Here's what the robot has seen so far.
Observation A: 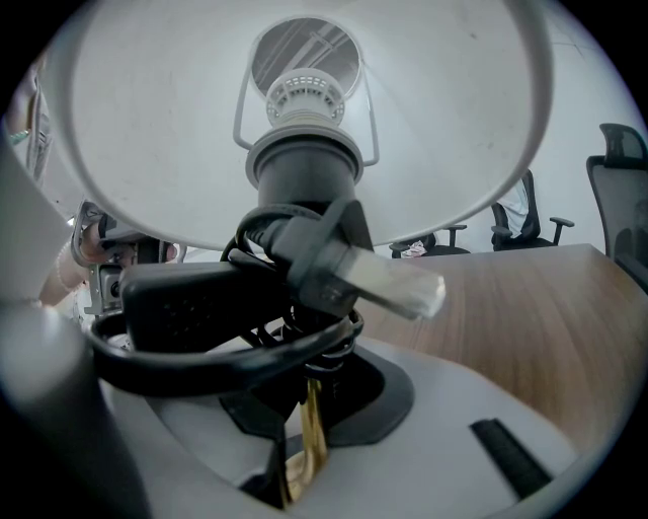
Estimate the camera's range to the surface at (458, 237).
119.1 centimetres

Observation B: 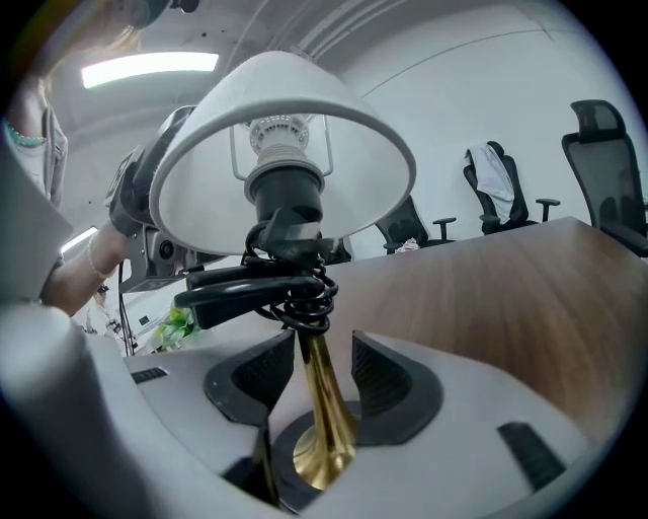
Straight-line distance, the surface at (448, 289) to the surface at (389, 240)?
122.9 centimetres

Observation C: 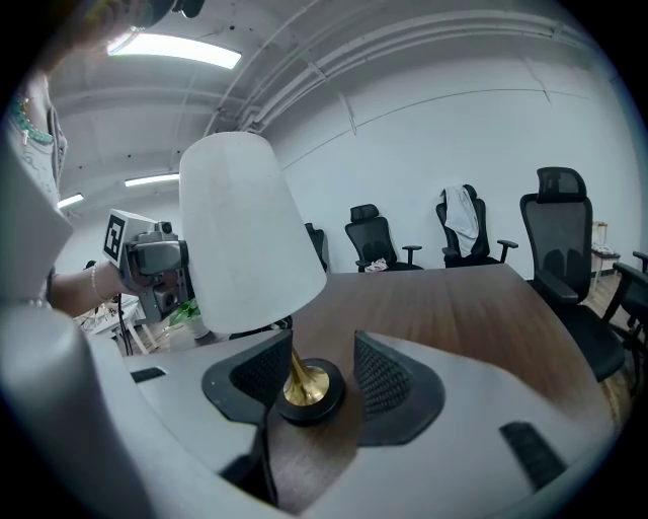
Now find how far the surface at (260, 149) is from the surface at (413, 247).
156.7 centimetres

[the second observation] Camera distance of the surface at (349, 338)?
26.2 centimetres

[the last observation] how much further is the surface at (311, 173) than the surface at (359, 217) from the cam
39.0 centimetres

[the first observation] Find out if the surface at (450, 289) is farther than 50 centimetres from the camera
nope

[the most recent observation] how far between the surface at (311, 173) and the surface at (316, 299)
207.6 centimetres

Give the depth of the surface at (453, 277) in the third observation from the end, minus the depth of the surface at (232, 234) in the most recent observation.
19.3 centimetres

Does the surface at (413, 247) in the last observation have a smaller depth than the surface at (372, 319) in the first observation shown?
nope

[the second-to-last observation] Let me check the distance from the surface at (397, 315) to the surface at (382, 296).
8.4 centimetres

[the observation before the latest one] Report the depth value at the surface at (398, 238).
139.3 centimetres

